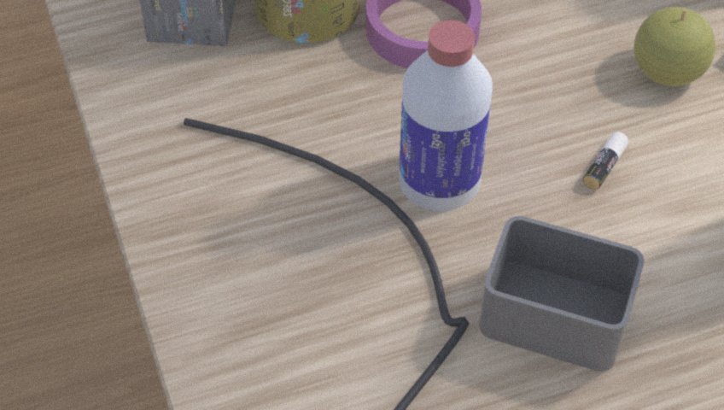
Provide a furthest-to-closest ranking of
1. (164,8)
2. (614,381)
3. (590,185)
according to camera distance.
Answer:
(164,8)
(590,185)
(614,381)

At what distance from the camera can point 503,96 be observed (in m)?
0.990

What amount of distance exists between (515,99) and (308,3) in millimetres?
177

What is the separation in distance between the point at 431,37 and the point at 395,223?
0.153 metres

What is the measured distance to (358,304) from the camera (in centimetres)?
86.9

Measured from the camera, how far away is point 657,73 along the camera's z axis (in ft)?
3.184

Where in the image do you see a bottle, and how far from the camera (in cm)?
(444, 120), 84.3 cm

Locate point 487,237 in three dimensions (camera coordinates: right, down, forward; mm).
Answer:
(90, 23, 906)

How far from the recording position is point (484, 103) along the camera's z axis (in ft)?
2.779

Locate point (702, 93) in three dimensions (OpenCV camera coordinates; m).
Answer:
(0.267, -0.087, 0.993)

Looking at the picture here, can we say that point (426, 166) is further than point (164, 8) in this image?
No

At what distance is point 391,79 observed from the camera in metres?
1.001

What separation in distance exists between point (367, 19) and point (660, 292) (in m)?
0.321

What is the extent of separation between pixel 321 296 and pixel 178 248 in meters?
0.109

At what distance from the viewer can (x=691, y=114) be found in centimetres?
98.0

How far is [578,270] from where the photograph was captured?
0.870 metres

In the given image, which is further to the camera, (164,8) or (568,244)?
(164,8)

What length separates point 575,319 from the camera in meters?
0.802
